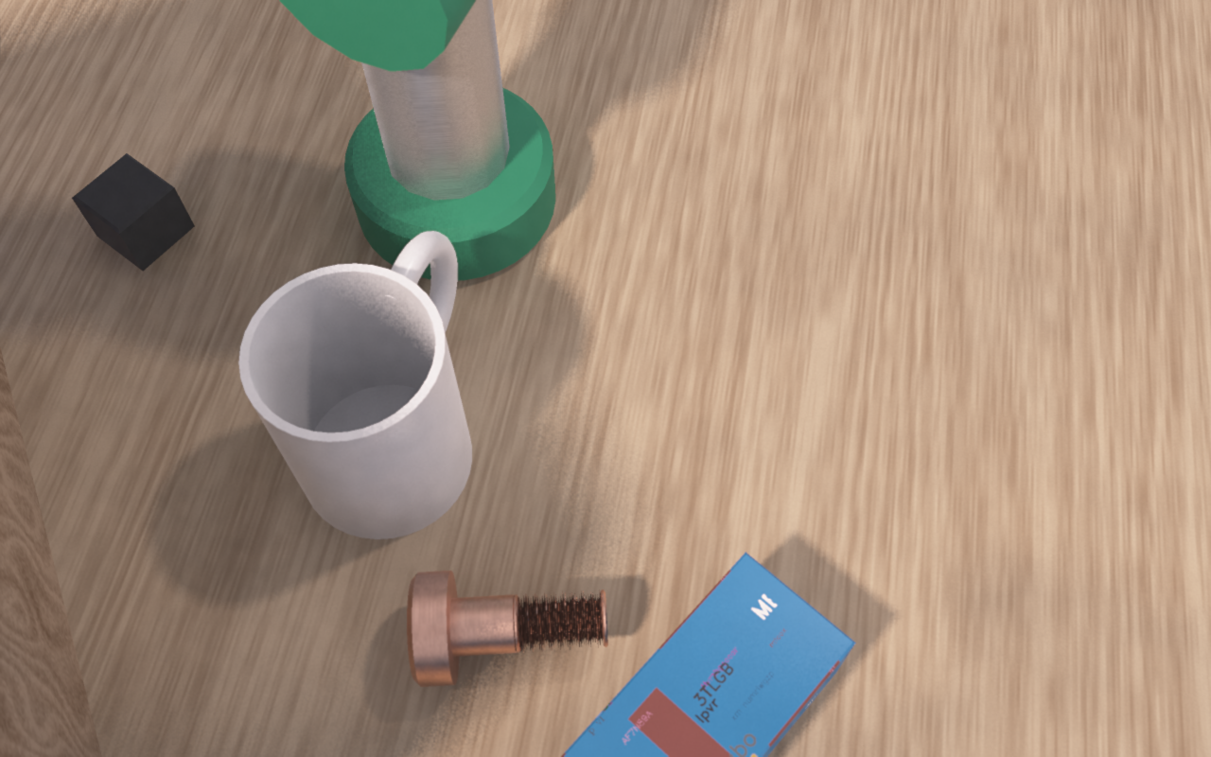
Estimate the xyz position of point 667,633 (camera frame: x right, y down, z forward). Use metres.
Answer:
(0.022, 0.090, 0.415)

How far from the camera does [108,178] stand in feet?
1.561

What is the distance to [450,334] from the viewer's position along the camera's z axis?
47.4 centimetres

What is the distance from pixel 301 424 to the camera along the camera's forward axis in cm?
43.5

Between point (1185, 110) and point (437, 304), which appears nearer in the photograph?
point (437, 304)

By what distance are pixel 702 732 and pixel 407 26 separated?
0.771 ft

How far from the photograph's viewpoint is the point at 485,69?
1.368 feet

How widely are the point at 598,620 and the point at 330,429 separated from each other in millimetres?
132

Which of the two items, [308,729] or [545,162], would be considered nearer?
[308,729]

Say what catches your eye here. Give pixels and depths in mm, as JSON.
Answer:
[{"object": "mug", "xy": [359, 378], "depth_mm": 449}, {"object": "bolt", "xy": [488, 625], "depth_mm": 388}]

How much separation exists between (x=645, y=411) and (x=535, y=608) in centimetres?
9.8

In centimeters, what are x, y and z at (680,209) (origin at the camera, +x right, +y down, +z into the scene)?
(3.2, -7.2, 50.3)

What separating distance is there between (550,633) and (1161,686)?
212 millimetres

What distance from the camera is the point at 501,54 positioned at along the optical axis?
21.48 inches

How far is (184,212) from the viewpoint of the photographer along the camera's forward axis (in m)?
0.488

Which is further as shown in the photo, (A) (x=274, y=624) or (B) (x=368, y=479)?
(A) (x=274, y=624)

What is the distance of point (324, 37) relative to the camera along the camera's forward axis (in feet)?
1.256

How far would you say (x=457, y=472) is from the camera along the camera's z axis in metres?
0.427
